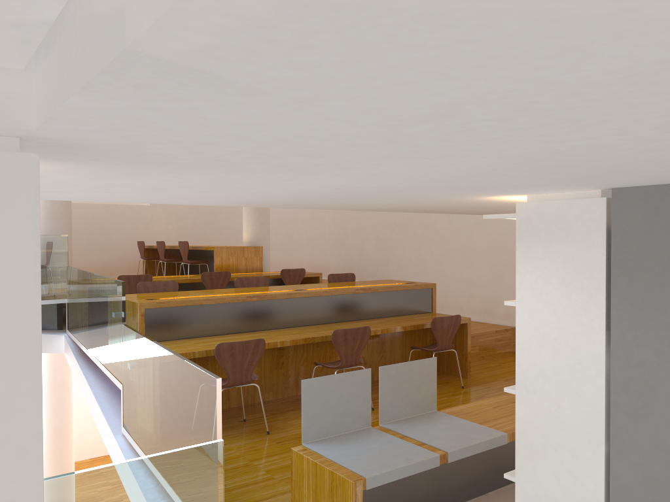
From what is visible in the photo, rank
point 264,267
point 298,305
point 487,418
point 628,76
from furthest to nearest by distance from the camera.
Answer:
point 264,267 → point 298,305 → point 487,418 → point 628,76

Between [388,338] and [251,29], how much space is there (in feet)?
18.0

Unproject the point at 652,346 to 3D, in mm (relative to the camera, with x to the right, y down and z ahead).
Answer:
(958, 287, 1750)

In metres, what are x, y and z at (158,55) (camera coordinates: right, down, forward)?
(-0.15, -0.17, 0.51)

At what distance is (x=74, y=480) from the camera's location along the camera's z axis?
7.33 ft

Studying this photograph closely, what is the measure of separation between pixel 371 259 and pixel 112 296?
5.29 meters

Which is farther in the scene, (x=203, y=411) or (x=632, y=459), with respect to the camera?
(x=203, y=411)

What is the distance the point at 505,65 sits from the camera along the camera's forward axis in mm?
539

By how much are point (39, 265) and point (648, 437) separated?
5.72ft

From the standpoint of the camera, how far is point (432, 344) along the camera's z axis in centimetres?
558

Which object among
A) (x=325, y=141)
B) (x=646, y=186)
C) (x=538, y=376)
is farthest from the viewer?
(x=538, y=376)

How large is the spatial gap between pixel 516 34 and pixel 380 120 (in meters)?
0.34

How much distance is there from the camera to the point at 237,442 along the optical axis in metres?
3.97

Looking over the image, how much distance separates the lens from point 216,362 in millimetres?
4717

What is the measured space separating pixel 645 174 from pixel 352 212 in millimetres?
8284

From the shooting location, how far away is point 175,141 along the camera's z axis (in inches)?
37.5

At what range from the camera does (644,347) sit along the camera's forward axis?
177 centimetres

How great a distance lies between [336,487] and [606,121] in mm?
2239

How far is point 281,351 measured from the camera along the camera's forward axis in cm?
507

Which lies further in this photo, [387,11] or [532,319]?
[532,319]

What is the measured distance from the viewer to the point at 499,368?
6203 millimetres

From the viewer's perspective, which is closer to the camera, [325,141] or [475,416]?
[325,141]

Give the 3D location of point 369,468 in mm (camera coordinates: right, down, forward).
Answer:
(157, 995, 2653)
